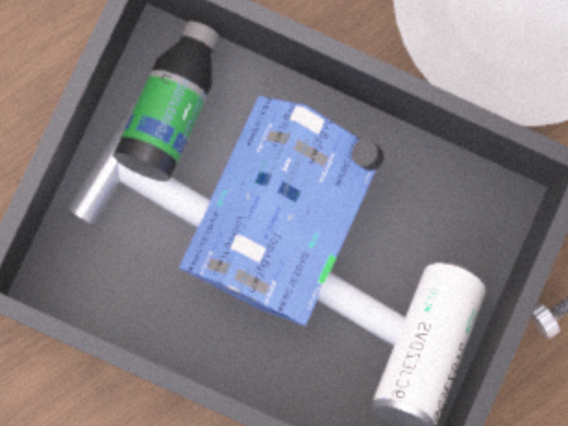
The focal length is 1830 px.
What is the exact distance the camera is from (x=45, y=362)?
59.44 inches

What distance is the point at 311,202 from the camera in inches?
57.17

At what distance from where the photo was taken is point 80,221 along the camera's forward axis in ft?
4.99

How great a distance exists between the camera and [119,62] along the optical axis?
1.54 metres

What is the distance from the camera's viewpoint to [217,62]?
5.052 feet

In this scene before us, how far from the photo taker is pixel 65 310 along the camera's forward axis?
151.2cm

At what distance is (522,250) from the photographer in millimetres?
1517

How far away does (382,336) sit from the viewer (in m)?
1.50
